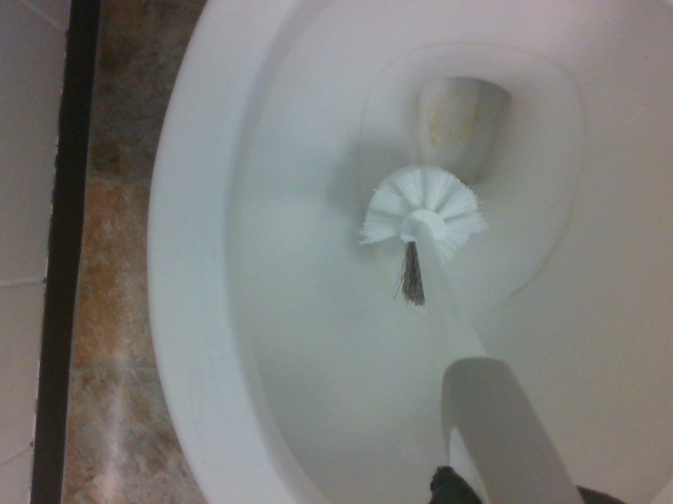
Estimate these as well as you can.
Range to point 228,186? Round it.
roughly 31 cm
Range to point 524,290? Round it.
roughly 47 cm
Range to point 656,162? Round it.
roughly 41 cm
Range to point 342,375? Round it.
roughly 42 cm
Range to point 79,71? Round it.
roughly 64 cm
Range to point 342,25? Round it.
roughly 39 cm
